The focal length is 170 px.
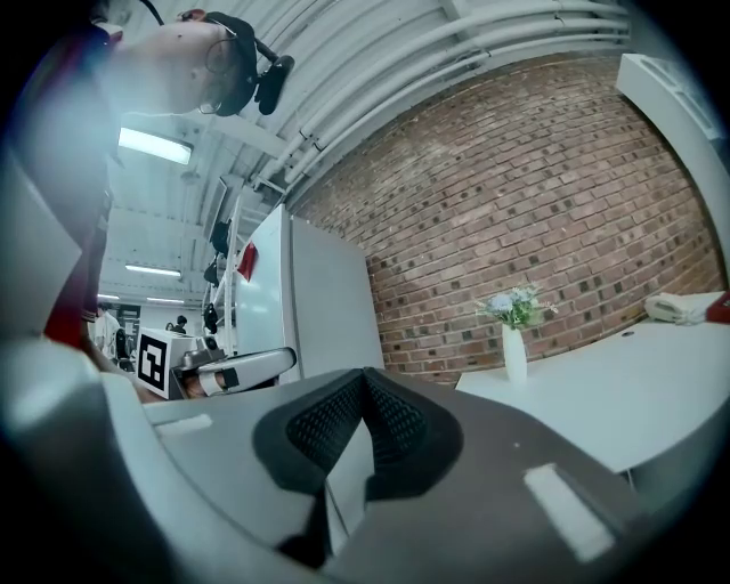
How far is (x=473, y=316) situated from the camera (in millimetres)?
688

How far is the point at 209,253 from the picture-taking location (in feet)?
9.053

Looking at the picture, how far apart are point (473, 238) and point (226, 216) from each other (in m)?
2.607

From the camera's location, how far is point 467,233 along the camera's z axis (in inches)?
28.59

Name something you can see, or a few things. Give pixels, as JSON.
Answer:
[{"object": "brick wall", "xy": [548, 195]}]

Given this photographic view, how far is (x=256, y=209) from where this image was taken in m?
1.737

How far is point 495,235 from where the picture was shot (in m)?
0.646

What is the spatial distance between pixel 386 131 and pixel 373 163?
32.3 centimetres

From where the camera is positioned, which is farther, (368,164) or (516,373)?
(368,164)

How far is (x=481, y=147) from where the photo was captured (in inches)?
26.02

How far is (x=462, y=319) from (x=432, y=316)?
0.464 feet

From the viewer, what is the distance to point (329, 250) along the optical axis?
749 millimetres

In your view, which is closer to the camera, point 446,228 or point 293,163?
point 446,228

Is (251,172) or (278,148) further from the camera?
(251,172)

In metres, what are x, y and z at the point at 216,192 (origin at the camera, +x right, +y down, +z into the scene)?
(-1.677, -1.106, 1.424)

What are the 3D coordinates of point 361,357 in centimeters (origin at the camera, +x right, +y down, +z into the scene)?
(-1.9, 29.6, 72.8)

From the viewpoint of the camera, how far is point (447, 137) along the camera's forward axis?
30.60 inches

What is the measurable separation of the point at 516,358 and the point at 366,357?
59.2cm
